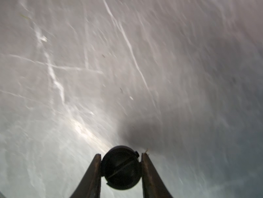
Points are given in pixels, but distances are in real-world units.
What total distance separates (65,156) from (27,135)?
5.8cm

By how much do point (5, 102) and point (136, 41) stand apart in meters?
0.192

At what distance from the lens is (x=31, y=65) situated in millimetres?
136

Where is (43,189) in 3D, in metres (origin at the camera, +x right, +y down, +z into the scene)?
(-0.116, 0.111, 0.138)

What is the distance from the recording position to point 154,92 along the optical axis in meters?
0.132

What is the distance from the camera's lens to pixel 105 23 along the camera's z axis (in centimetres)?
13.2

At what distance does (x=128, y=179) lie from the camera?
92mm

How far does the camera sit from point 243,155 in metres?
0.131

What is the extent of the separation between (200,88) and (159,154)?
84 mm

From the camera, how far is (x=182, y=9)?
0.427 ft

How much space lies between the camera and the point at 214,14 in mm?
130

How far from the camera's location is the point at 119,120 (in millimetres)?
134

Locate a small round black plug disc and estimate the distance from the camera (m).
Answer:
(121, 166), 0.093 m

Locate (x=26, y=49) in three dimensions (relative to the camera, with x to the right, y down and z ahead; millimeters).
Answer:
(-142, -62, 136)

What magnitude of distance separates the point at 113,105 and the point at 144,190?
0.081 meters
